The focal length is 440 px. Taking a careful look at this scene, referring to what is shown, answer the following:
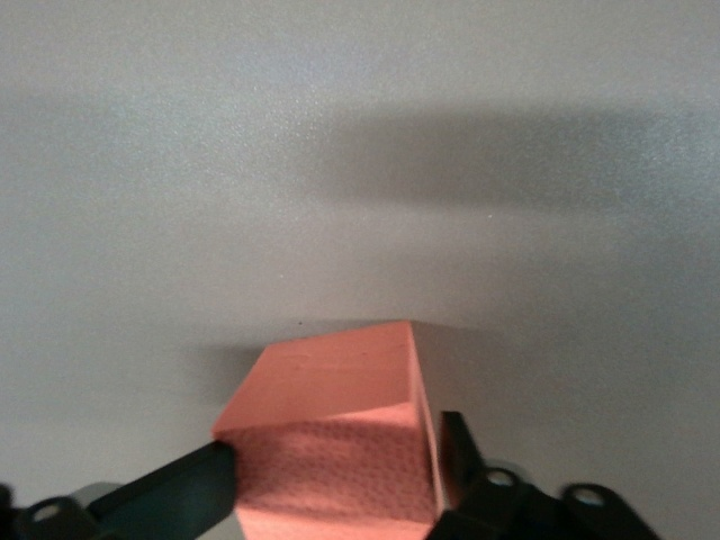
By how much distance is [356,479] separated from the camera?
0.126m

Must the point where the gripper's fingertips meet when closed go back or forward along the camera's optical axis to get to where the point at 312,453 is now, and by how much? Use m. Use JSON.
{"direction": "back", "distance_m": 0.037}

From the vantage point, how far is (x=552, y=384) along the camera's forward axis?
6.96 inches

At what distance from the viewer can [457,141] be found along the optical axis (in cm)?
15.4

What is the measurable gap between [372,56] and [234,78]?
0.050 metres

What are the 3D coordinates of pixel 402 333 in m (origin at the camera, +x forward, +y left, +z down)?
(0.166, -0.015, 0.022)

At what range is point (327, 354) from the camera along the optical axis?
160mm

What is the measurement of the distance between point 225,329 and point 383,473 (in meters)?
0.093

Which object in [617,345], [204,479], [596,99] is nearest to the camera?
[204,479]

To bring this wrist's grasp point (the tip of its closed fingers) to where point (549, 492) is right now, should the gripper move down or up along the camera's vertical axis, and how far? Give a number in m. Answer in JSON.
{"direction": "down", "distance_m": 0.034}

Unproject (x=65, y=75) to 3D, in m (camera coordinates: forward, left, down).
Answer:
(0.160, 0.110, -0.074)

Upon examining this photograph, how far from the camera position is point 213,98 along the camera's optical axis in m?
0.157

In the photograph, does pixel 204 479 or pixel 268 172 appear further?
pixel 268 172

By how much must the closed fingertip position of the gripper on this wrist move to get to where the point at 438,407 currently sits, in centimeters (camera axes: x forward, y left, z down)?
(2.0, -4.2, -0.6)

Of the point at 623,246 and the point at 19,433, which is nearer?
the point at 623,246

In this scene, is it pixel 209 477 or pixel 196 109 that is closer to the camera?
pixel 209 477

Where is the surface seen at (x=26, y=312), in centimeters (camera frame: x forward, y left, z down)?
(19.0, 14.8, 1.6)

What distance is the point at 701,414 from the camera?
174 millimetres

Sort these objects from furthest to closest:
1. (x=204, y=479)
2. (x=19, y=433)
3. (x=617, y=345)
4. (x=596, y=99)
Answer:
(x=19, y=433) > (x=617, y=345) > (x=596, y=99) > (x=204, y=479)

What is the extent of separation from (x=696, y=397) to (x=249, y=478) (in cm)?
17.3

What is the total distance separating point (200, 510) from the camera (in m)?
0.125

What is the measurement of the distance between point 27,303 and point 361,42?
0.582ft

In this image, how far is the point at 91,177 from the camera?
0.558ft

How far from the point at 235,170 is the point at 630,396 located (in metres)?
0.180

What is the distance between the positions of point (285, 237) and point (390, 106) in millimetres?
62

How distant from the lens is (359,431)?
12.4cm

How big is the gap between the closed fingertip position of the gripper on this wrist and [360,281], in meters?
0.061
